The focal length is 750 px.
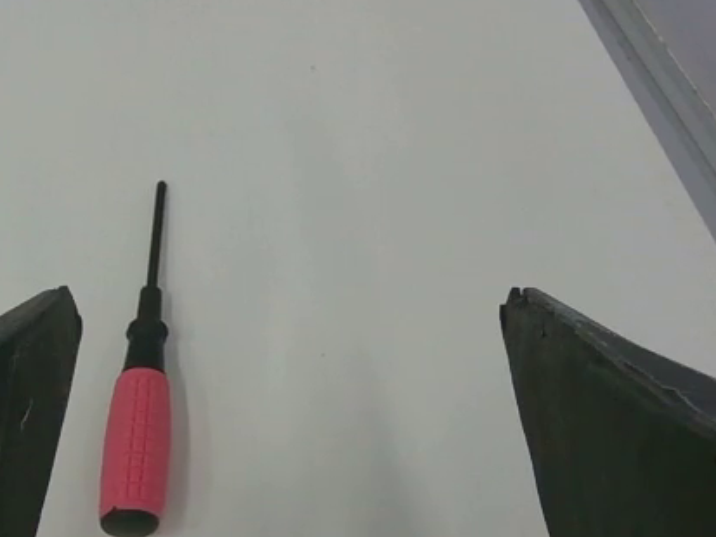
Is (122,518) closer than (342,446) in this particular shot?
Yes

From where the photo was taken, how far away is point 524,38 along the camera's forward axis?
43.1 cm

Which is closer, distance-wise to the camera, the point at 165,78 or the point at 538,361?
the point at 538,361

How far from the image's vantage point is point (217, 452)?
26.8 centimetres

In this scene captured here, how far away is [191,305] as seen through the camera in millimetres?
303

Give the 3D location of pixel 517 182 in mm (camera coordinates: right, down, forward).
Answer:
(75, -41, 361)

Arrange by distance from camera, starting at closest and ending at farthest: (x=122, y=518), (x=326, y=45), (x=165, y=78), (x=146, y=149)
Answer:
(x=122, y=518) → (x=146, y=149) → (x=165, y=78) → (x=326, y=45)

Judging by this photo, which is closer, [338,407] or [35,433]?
[35,433]

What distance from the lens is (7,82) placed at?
0.372 m

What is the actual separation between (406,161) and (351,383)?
12.3 centimetres

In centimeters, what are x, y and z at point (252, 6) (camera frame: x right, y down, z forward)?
(-6.3, -15.5, 42.9)

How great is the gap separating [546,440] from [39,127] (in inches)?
12.22

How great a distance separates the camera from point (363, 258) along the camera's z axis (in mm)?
326

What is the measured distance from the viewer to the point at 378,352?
0.981ft

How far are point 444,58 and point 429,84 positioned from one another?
2.4 centimetres

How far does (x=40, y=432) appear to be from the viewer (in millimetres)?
124

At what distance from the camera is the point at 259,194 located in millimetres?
342

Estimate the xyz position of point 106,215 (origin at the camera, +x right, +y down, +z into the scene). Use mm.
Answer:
(-113, -24, 327)

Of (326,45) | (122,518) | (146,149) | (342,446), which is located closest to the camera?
(122,518)

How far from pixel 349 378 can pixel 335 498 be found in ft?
0.153

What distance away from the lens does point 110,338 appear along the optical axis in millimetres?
290

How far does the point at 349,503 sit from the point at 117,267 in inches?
5.34

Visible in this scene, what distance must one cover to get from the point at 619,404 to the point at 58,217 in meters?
0.281
